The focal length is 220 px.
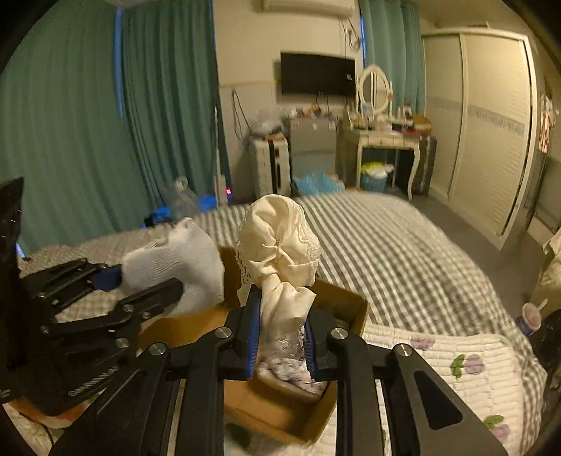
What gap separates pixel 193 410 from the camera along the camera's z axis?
40mm

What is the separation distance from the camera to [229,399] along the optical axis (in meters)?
0.220

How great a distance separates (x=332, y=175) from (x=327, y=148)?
0.775 feet

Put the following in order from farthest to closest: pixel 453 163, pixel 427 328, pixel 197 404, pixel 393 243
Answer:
pixel 453 163, pixel 393 243, pixel 427 328, pixel 197 404

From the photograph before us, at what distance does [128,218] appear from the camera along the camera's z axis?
1460 millimetres

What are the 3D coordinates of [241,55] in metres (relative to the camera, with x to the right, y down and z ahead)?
(-0.326, -1.546, 1.373)

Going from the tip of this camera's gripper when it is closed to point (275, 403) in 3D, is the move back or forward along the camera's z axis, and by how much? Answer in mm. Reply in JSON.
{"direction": "forward", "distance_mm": 85}

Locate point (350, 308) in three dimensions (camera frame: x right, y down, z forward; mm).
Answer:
(89, 92, 249)

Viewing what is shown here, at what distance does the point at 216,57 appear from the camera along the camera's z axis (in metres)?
1.333

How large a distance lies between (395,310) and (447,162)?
7.446 feet

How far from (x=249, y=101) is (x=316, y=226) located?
1.645 m

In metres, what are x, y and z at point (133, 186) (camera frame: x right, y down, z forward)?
(-1.308, -0.431, 1.579)

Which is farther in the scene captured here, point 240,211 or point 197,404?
point 240,211

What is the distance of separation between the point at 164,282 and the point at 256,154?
1534mm

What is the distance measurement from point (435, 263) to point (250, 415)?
42.0cm

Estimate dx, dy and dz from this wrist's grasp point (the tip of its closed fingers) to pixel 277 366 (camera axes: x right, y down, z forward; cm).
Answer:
(-0.3, 11.5, 8.8)

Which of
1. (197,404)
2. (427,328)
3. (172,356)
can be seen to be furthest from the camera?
(427,328)

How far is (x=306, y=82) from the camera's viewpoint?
1.546m

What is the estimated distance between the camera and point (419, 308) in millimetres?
304

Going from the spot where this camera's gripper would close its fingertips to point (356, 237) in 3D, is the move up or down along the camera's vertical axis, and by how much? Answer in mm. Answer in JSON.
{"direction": "up", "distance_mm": 31}

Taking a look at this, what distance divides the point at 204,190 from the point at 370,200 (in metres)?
1.808

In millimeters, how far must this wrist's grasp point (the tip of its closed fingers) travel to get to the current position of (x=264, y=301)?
31

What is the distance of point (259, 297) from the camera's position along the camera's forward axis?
0.329ft

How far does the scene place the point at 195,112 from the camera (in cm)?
161.9

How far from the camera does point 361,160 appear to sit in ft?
5.573

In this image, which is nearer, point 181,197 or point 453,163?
point 181,197
